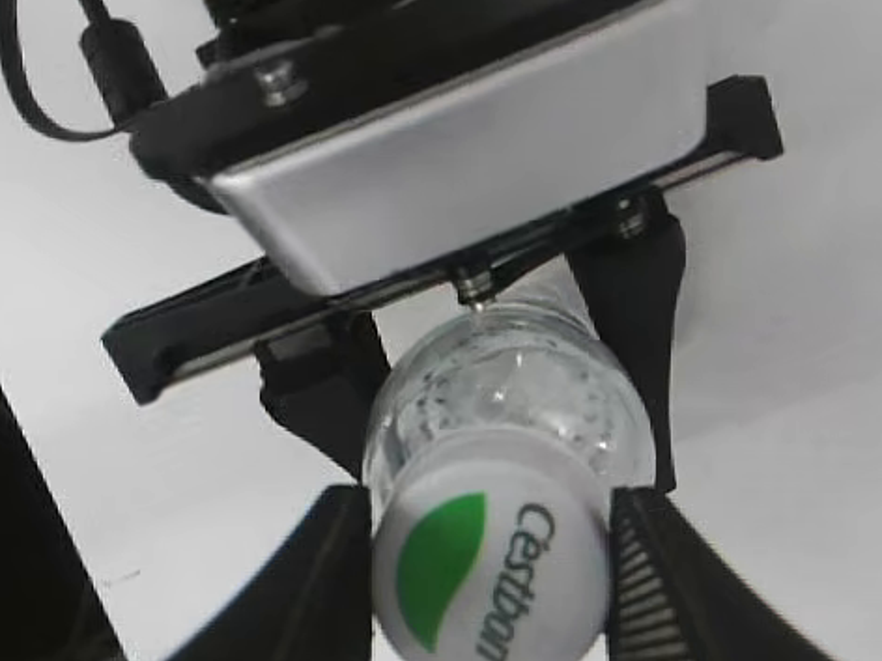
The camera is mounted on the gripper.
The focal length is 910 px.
In 3D, how far are the fingertips from the cap at column 490, row 592 (mm)? Roughly is fine. Tell me briefly.
Around 15 millimeters, I'd say.
